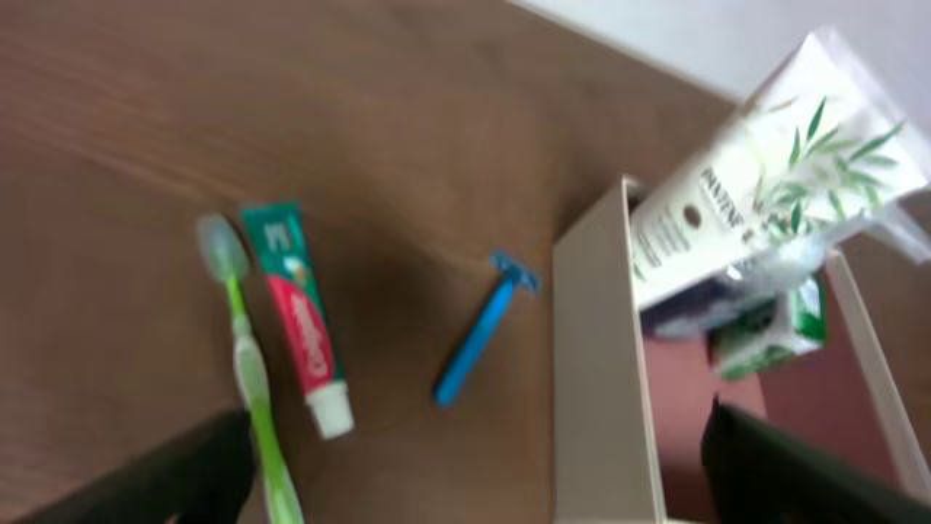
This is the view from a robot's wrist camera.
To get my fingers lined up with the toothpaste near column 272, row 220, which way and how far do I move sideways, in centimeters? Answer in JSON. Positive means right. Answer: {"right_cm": -11.8}
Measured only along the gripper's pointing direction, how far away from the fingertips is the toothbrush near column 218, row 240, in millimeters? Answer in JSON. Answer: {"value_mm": 162}
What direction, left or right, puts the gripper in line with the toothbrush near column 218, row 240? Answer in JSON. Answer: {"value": "left"}
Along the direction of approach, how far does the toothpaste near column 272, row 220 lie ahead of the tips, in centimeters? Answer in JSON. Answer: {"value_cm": 19.5}
